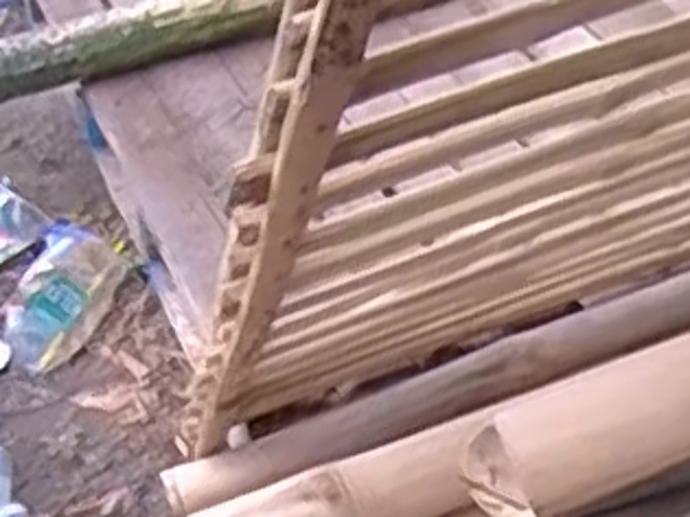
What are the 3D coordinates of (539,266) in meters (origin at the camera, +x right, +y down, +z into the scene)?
(0.156, 0.006, 1.012)

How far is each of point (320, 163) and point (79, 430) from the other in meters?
0.714

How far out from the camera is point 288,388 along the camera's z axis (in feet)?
3.310

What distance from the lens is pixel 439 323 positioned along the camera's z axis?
3.429 feet

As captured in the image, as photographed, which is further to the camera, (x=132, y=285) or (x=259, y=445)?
(x=132, y=285)

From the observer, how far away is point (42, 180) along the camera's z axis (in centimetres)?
149.3

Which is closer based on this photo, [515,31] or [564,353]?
[515,31]

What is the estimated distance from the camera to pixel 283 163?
1.840 ft

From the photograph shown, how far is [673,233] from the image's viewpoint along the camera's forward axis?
3.587 ft

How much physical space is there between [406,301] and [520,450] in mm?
166

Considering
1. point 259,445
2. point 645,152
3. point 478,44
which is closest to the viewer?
point 478,44

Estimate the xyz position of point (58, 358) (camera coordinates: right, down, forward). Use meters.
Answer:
(-0.294, 0.102, 1.277)

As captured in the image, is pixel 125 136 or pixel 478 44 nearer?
pixel 478 44

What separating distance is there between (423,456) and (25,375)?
54.0cm

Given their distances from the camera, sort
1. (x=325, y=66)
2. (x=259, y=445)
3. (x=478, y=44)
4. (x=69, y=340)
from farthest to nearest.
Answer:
1. (x=69, y=340)
2. (x=259, y=445)
3. (x=478, y=44)
4. (x=325, y=66)

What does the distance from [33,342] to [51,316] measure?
0.107 ft

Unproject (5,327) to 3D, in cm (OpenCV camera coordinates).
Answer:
(-34.9, 7.1, 127.9)

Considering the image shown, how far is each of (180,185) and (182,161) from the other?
0.369 ft

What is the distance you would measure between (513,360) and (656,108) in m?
0.354

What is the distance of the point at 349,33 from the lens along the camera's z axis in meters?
0.470

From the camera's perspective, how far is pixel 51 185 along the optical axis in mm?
1498

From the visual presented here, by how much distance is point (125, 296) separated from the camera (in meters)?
1.340

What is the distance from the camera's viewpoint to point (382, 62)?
0.536 meters
